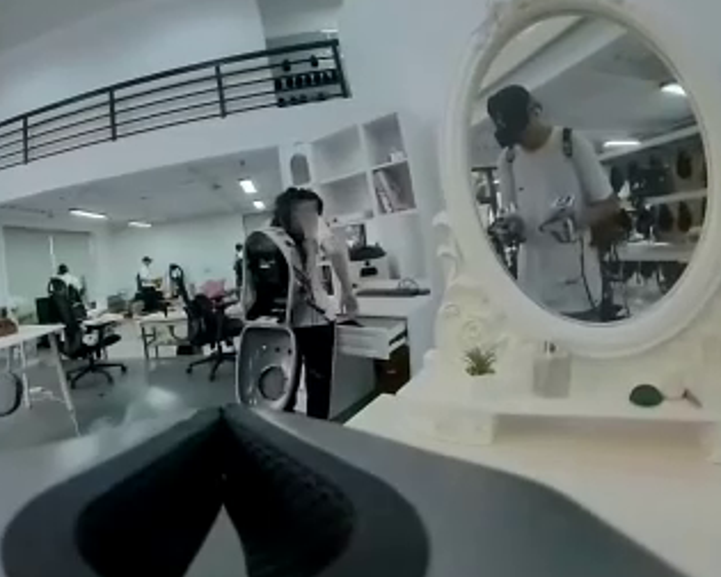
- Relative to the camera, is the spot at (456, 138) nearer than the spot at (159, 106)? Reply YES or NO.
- YES
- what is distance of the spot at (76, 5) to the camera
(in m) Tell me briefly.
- Close to 2.57m.
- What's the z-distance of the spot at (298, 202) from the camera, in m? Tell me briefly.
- Depth: 1.68m.
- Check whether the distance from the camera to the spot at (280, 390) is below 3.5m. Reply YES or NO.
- YES
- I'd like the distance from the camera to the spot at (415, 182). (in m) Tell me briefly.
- It's about 2.15m away.
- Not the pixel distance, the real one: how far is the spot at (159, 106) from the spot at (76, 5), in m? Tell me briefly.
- Estimated: 2.06m.
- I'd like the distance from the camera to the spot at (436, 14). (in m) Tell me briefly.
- Depth: 1.72m.
